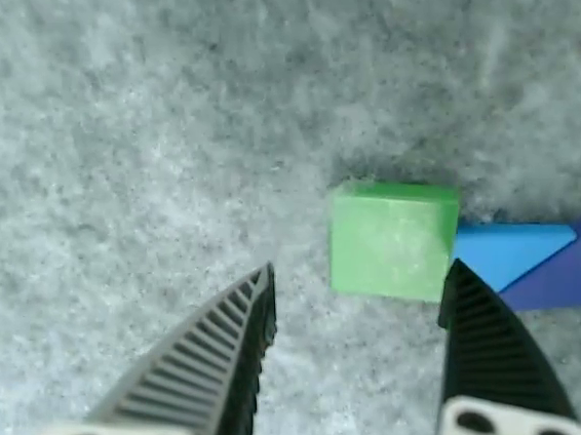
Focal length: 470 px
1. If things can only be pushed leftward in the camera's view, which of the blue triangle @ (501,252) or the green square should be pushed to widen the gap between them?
The green square
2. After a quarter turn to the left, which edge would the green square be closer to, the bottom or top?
Top
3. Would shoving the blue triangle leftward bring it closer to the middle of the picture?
Yes
